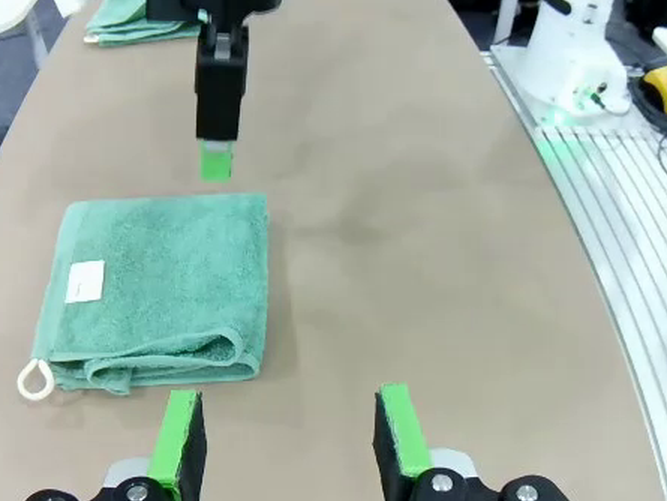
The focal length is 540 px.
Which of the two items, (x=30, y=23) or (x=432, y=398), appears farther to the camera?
(x=30, y=23)

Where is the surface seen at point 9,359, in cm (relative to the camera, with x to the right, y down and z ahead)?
(-25.8, 8.6, 37.6)

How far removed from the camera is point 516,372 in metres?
0.390

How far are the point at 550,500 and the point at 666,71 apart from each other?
1.029m

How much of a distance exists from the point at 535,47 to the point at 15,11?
916 mm

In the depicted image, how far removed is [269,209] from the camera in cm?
48.6

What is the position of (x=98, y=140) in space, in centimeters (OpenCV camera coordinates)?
(-25.4, -12.2, 54.6)

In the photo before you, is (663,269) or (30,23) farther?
(30,23)

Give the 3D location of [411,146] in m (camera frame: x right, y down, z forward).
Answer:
(0.081, -0.107, 0.550)

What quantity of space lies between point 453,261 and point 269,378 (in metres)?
0.185

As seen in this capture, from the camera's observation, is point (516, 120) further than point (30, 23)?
No

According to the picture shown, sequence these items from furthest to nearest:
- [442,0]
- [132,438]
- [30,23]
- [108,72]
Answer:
1. [30,23]
2. [442,0]
3. [108,72]
4. [132,438]

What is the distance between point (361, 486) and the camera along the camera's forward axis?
333 mm

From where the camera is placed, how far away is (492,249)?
46.6 centimetres

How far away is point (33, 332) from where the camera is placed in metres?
0.393

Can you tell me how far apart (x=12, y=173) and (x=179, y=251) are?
0.853ft

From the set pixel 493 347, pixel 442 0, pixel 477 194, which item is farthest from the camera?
pixel 442 0

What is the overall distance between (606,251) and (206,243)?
51.9 centimetres

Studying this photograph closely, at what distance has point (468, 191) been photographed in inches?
20.12

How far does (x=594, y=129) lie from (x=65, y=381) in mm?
833

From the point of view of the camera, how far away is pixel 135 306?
383 millimetres

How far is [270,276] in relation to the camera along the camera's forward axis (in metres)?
0.439

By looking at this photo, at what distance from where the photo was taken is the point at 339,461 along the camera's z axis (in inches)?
13.54
